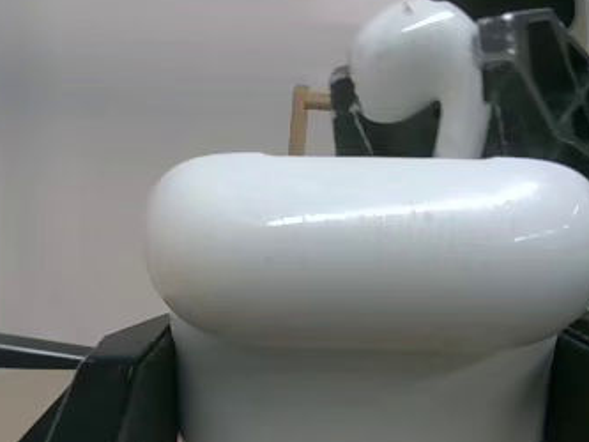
(1) What depth does the camera see the case near (377,326) at, in centimeters?
Solution: Close to 8 centimeters.
(2) How far is it from the case near (377,326) over to the surface at (556,375), in centimeters?
Solution: They're about 3 centimeters apart.
(3) Give the depth of the surface at (306,306) relative to the camera. Use centimeters.
Solution: The surface at (306,306) sits about 7 centimeters away.
